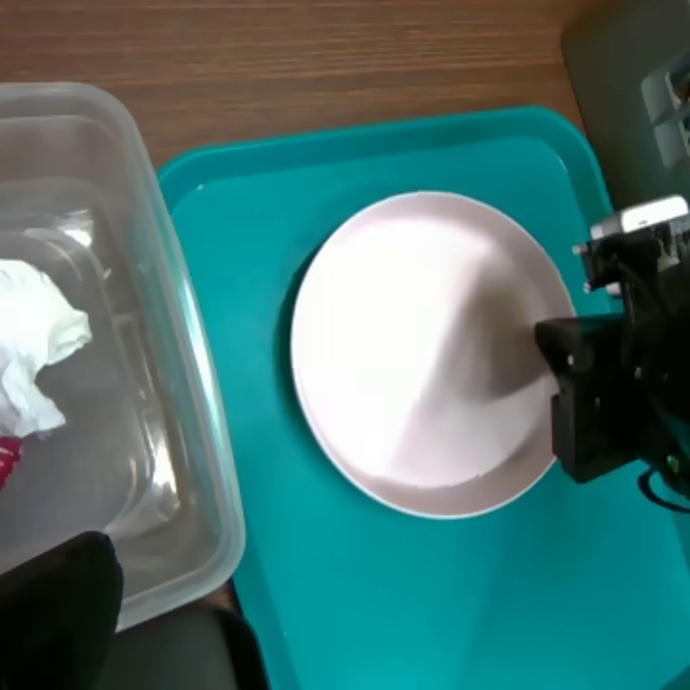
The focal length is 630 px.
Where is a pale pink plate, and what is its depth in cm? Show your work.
Pixel: (401, 355)
Opposite edges: (404, 512), (451, 192)
Size in pixels = √((451 − 404)² + (512 − 192)²) = 323 px
Actual size ≈ 18.3 cm
Distance from the camera = focal length × actual size / size in pixels = 630 × 18.3 / 323 = 35.7 cm
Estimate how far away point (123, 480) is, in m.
0.29
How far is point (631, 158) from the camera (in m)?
0.42
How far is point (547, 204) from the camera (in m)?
0.42
